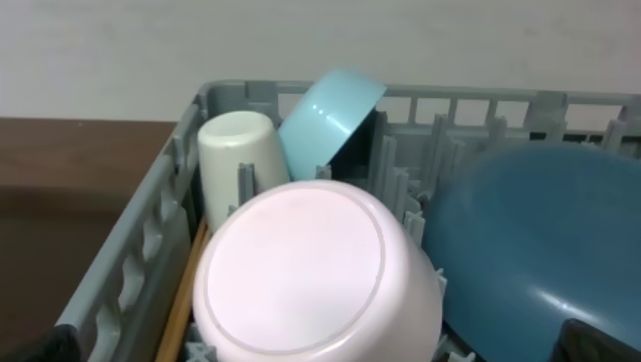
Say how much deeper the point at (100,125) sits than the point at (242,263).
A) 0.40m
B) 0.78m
A)

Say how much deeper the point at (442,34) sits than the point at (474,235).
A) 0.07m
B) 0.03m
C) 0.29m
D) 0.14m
C)

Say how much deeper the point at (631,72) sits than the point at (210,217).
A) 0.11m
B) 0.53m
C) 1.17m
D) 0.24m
D)

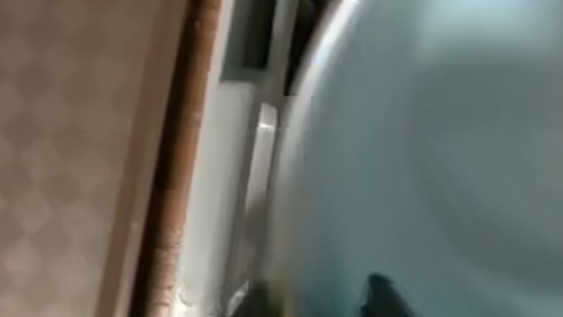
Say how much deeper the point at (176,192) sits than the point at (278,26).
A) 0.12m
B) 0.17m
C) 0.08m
C)

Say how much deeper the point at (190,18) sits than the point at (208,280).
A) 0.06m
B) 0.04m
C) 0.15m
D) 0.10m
D)

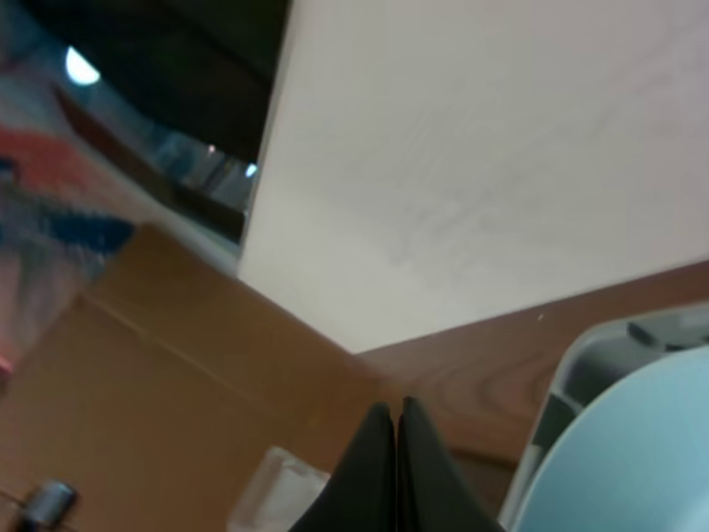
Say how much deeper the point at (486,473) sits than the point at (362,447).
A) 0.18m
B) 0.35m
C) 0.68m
B)

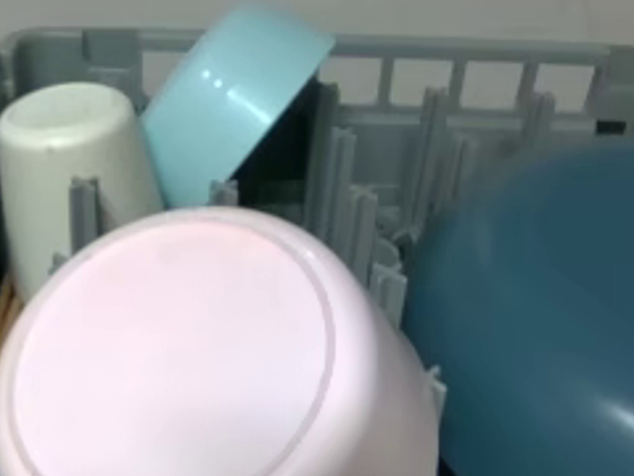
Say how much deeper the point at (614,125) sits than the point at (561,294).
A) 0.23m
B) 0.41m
A)

